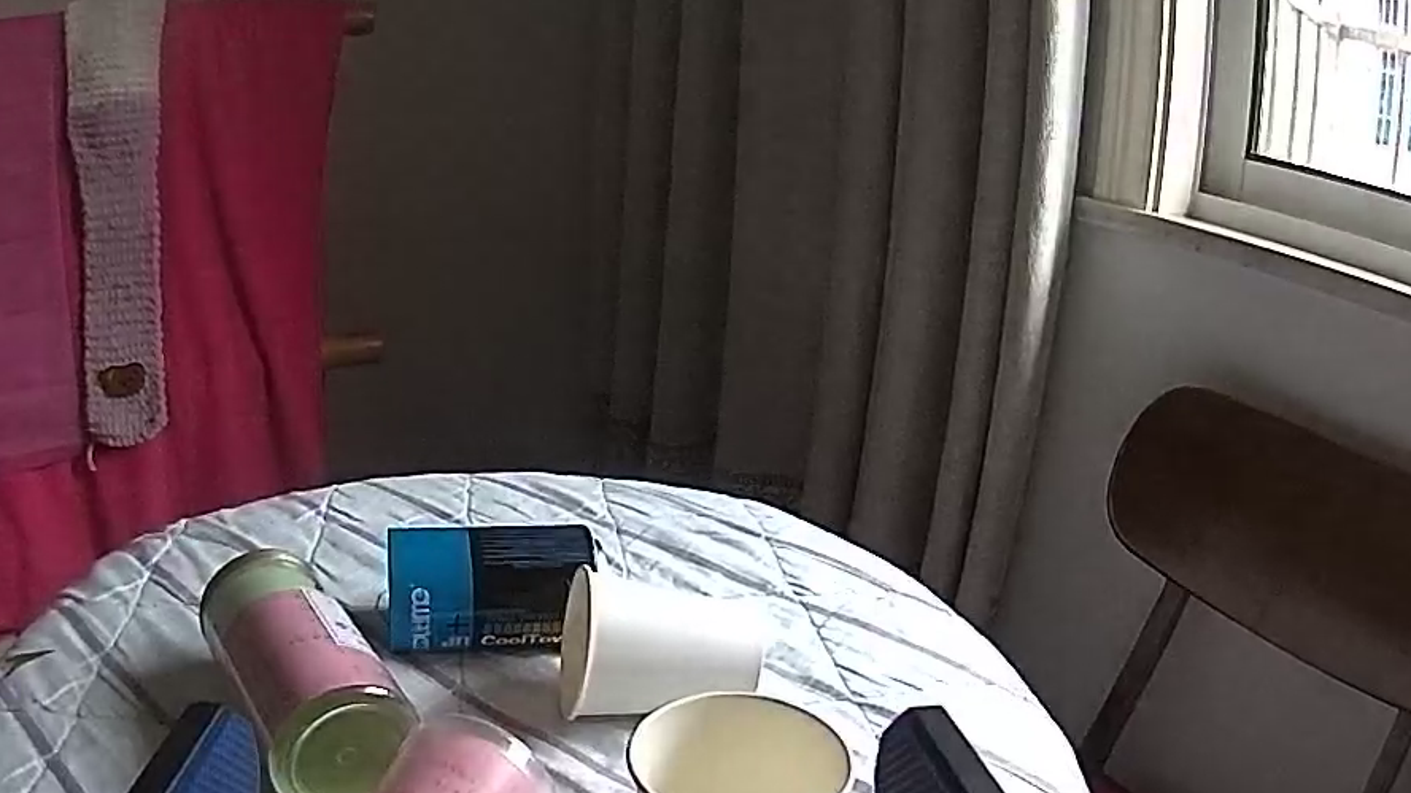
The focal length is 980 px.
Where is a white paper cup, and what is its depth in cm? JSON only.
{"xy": [660, 646], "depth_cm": 43.6}
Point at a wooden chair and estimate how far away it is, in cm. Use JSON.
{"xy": [1319, 571], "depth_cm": 63.3}
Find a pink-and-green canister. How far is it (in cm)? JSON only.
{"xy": [305, 682], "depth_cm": 37.3}
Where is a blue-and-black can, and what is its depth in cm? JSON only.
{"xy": [485, 590], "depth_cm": 48.6}
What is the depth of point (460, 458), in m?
1.75
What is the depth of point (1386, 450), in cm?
63.6
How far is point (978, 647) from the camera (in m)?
0.52
